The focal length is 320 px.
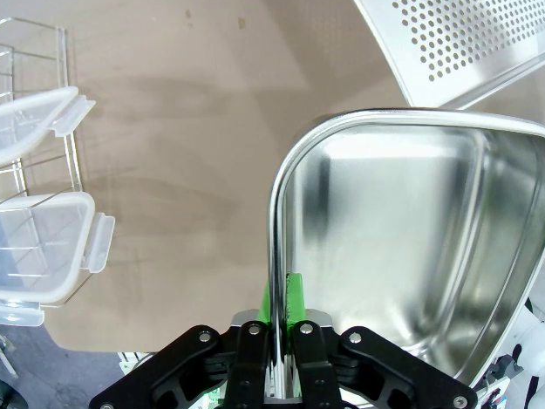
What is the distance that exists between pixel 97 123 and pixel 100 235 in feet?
0.447

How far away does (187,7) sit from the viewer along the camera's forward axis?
0.933ft

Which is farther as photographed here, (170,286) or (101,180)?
(170,286)

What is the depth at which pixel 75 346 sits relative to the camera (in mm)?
401

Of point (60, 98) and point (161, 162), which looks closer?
point (60, 98)

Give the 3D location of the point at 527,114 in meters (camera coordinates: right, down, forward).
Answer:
(0.390, -0.138, 0.356)

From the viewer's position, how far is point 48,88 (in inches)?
11.41

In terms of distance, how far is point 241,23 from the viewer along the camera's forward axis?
0.297 meters

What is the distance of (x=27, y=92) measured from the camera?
0.286 metres

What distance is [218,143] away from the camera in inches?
13.15

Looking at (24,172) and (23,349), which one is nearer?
(24,172)

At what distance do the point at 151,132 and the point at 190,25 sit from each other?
0.124 meters

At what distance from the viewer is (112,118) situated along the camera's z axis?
312mm

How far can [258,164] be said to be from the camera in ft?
1.134

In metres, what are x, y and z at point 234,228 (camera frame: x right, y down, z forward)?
(-0.045, 0.028, 0.366)

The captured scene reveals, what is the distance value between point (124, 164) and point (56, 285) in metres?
0.161

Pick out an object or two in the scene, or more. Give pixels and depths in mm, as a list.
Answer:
- lids (37, 248): 341 mm

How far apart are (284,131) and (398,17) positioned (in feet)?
0.648
